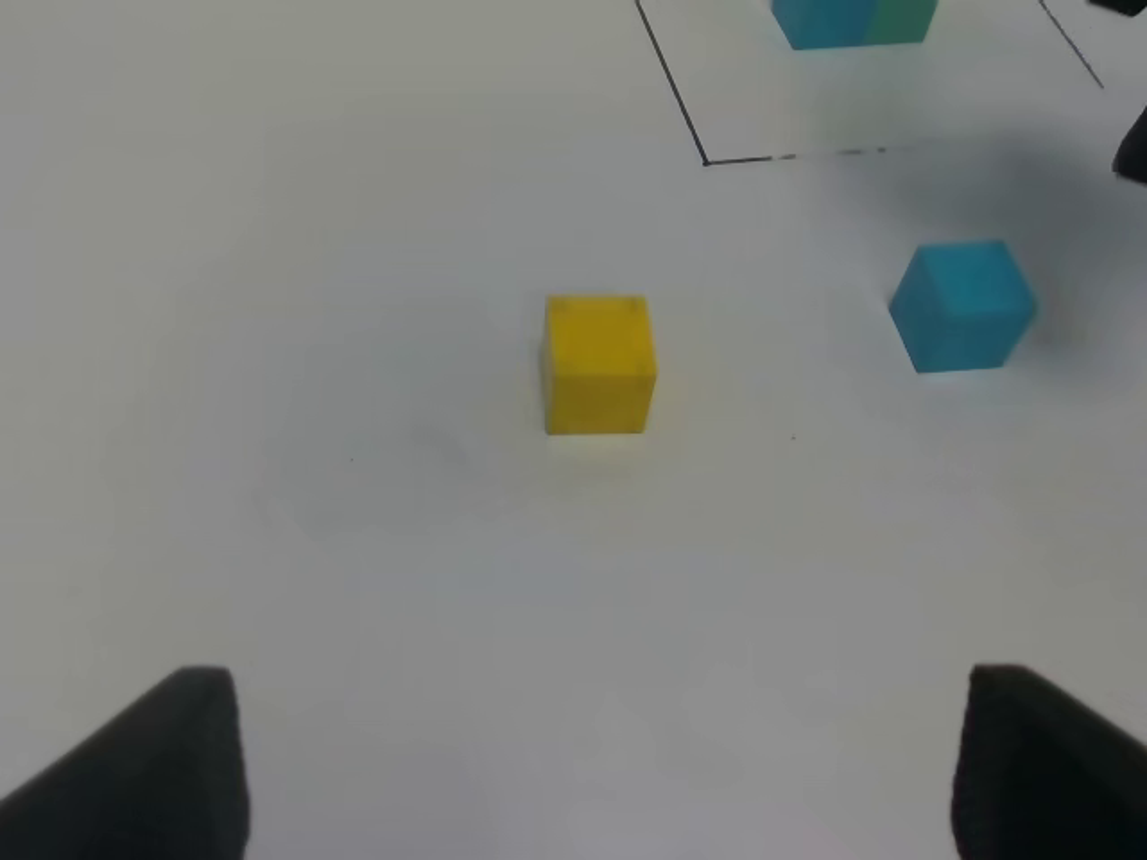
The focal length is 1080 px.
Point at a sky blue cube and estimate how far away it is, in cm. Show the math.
Position in the image: (961, 309)
Edge pixels: (891, 311), (1034, 301)
Size in the image = √((1034 - 891)² + (311 - 301)²) = 143 px
Actual size ≈ 5.9 cm
Depth = focal length · actual size / size in the image = 1080 · 5.9 / 143 = 44.6 cm
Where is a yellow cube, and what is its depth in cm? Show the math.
Position in the image: (599, 362)
Edge pixels: (600, 296), (600, 432)
Size in the image = 432 - 296 = 136 px
Actual size ≈ 5.4 cm
Depth = focal length · actual size / size in the image = 1080 · 5.4 / 136 = 42.9 cm
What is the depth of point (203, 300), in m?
0.471
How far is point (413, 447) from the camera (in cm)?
43.3
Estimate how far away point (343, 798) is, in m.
0.113
